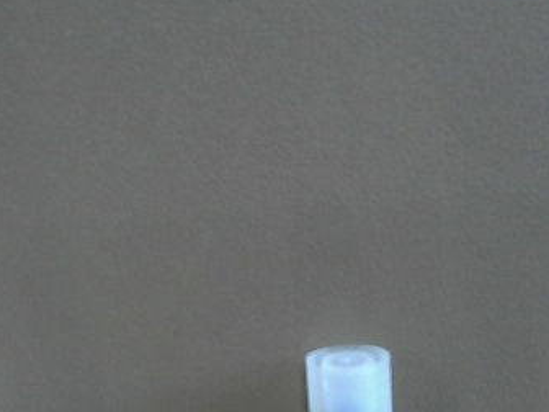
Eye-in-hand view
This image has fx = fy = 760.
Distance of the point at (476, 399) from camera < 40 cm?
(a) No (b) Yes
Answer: (b) Yes
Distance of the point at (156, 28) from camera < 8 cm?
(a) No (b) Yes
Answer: (a) No
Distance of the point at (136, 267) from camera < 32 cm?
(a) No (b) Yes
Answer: (b) Yes
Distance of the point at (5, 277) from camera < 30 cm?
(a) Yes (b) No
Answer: (a) Yes
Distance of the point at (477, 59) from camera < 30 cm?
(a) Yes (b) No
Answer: (a) Yes
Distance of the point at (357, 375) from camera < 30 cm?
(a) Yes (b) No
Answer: (a) Yes
